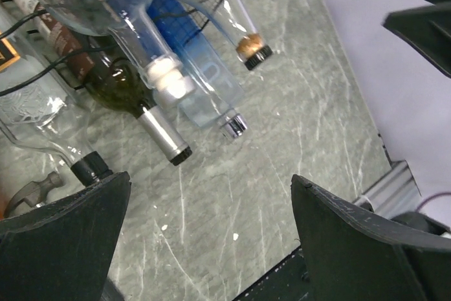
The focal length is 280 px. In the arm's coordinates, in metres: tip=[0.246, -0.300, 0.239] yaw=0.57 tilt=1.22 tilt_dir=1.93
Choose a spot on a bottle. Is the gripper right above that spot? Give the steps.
Bottle: pixel (99, 12)
Going straight down, the gripper lands at: (122, 204)
Error right in the image: about -0.062 m
Error up in the image: about 0.128 m
Image right, in the arm's axes = (cos(yaw), sin(yaw)) = (cos(0.57), sin(0.57)) = (0.842, 0.540)
Image up, in the arm's axes = (-sin(yaw), cos(yaw)) = (-0.540, 0.842)
Move = error right * image right + error up * image up = -0.062 * (0.842, 0.540) + 0.128 * (-0.540, 0.842) = (-0.121, 0.074) m
Goal = tip + move = (0.246, -0.300) + (-0.121, 0.074) = (0.125, -0.226) m
Length of the move = sqrt((-0.121)^2 + 0.074^2) = 0.142 m
Lined up (within 0.02 m)? 0.142 >= 0.02, so no
